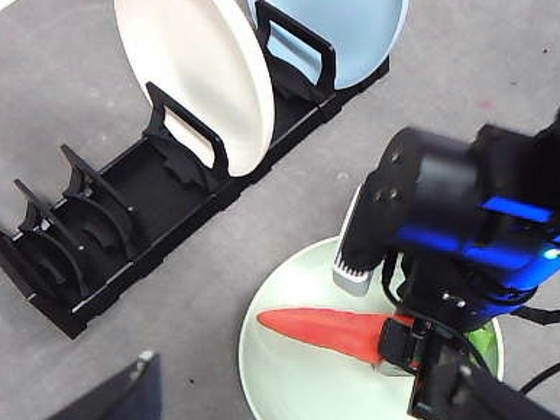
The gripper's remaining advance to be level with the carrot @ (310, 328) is 13.4 inches.
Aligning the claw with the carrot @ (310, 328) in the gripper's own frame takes 0.4 inches right and 6.8 inches down.
